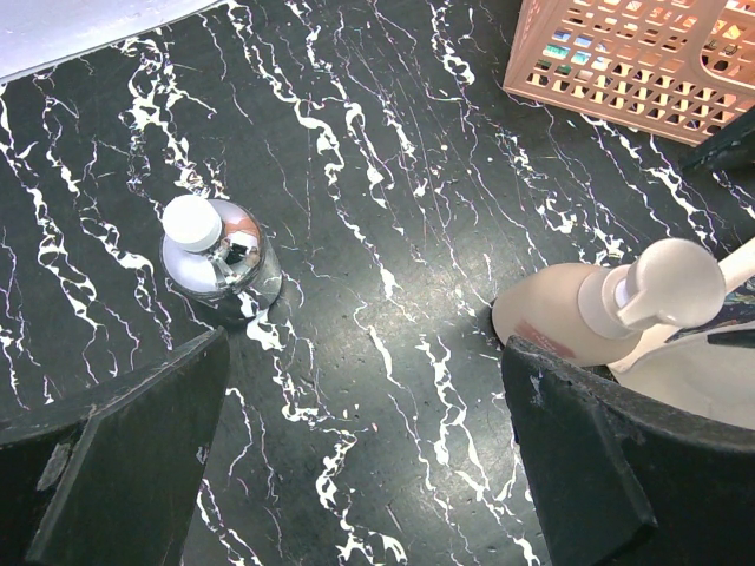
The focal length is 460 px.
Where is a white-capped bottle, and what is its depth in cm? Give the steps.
Position in the image: (218, 258)
Edges: (177, 286), (259, 224)
Span in the image = √((259 - 177)² + (286 - 224)²) = 103 px
True span ≈ 7.0 cm
Depth = focal length · true span / span in the image = 460 · 7.0 / 103 = 31.3 cm
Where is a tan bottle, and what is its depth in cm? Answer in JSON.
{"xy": [585, 313], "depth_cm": 29.3}
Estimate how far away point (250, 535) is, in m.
0.387
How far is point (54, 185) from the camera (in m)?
0.443
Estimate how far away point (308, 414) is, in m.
0.411
